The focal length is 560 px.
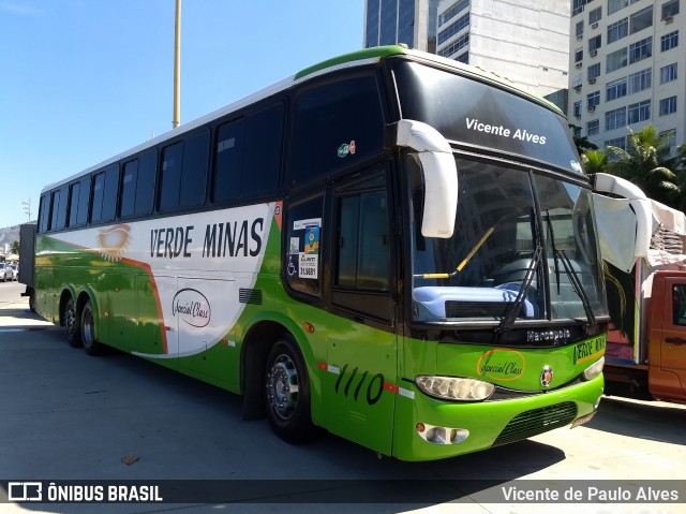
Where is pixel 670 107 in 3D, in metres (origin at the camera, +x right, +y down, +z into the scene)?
(25.57, -11.63, 44.03)

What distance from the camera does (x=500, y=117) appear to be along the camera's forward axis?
476cm

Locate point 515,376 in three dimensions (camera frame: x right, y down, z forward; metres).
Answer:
(1.29, 0.89, 4.24)

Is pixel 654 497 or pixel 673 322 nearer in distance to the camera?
pixel 654 497

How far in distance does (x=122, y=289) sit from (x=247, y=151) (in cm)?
408

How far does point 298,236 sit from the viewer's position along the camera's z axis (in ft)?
17.2

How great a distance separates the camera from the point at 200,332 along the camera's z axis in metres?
6.89

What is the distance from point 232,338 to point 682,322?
518 centimetres

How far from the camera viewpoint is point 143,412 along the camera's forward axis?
22.0ft

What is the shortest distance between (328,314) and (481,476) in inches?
74.9

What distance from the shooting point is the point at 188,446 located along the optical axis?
5484 millimetres

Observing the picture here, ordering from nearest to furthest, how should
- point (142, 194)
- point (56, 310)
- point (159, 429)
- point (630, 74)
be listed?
1. point (159, 429)
2. point (142, 194)
3. point (56, 310)
4. point (630, 74)

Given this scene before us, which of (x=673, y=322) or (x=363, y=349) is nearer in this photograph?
(x=363, y=349)

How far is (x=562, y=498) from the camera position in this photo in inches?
175

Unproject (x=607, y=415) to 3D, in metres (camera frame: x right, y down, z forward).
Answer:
(3.41, 2.05, 7.27)

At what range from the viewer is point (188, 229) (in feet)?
23.8

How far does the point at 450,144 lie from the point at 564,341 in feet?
6.03

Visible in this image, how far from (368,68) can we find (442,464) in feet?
11.5

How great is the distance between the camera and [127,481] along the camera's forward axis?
4.60 metres

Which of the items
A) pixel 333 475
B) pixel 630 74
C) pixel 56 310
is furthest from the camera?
pixel 630 74

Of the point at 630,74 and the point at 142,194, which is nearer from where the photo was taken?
the point at 142,194

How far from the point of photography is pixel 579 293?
15.5 ft

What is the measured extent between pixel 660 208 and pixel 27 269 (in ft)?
51.4
